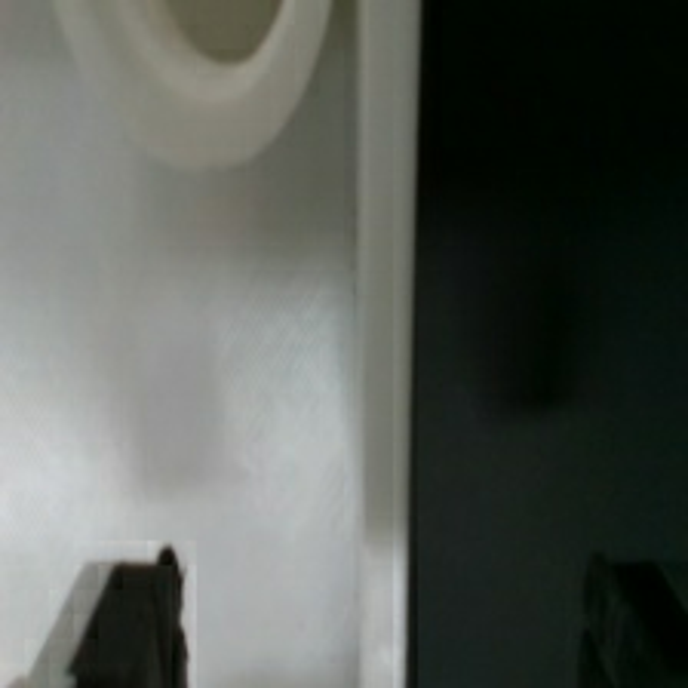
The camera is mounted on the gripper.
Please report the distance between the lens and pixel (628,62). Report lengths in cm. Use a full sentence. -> The estimated depth of pixel (628,62) from the camera is 8.7 cm.
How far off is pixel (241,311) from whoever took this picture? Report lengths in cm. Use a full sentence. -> The depth of pixel (241,311) is 9.3 cm.
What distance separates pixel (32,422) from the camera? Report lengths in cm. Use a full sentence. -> Pixel (32,422) appears at a camera distance of 9.6 cm.
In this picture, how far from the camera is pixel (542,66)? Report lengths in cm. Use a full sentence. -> From the lens, pixel (542,66) is about 8.7 cm away.
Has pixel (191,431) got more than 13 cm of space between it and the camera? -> no
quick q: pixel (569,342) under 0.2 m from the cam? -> yes
